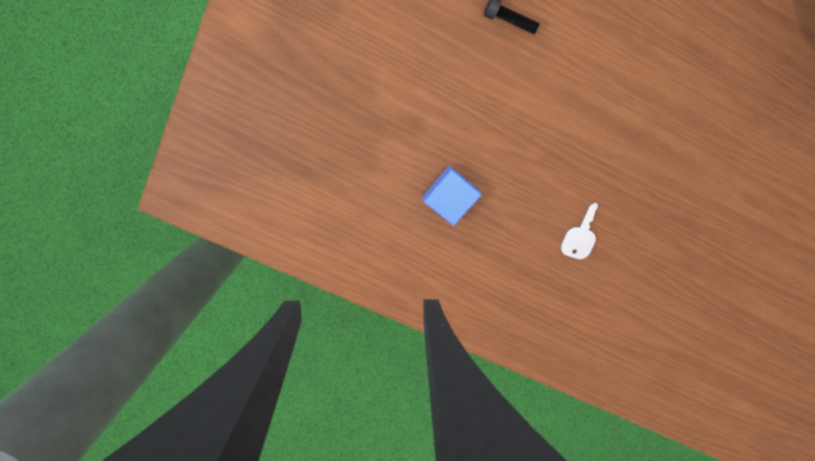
1. Where along the depth axis is the bolt, counting from the camera?
around 0.298 metres
2. wrist view, fingers at the bolt, up or down?
up
3. Report the distance the key lies ahead of the fingertips along the gripper's heading.
around 0.211 metres
4. Follow the gripper's pointing line: does it get within 0.038 metres of the block?
nope
